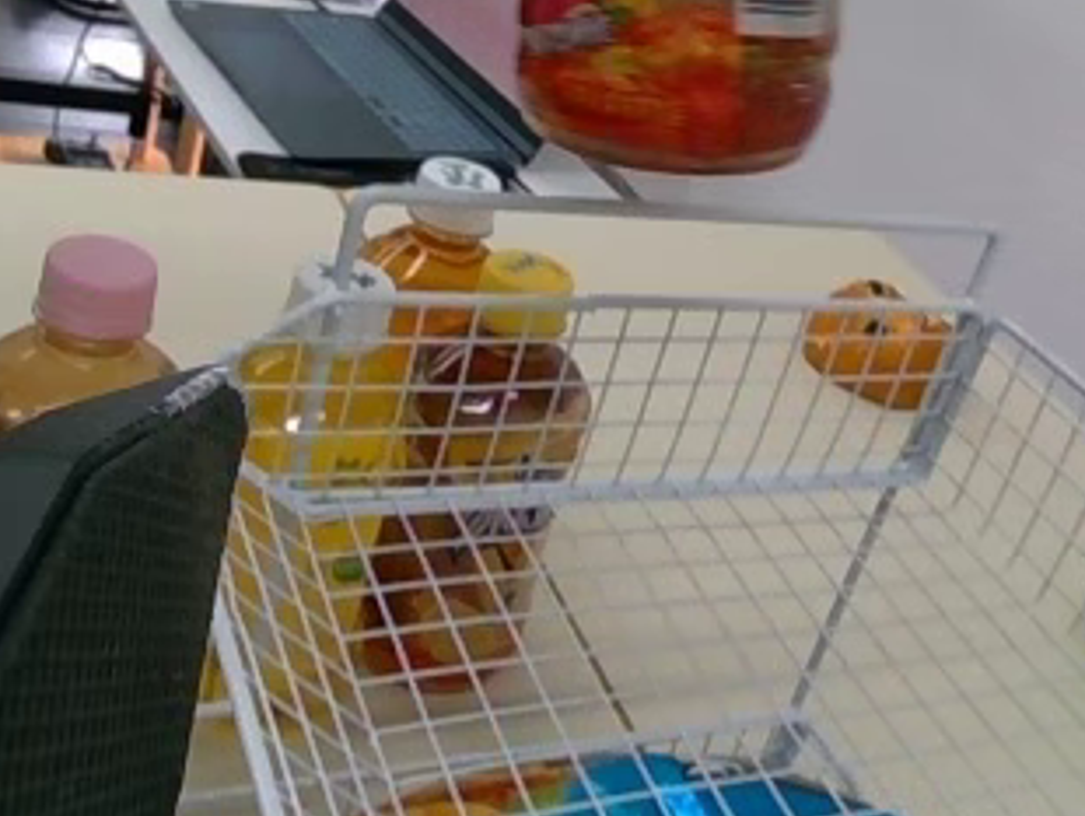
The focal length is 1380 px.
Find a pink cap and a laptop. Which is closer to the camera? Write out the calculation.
Pink cap: at (96, 292), depth: about 36.4 cm
Laptop: at (400, 85), depth: about 129.2 cm
Depths: 36.4 < 129.2
Answer: pink cap
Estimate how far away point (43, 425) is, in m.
0.080
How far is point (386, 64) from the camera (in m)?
1.332
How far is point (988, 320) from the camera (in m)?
0.371
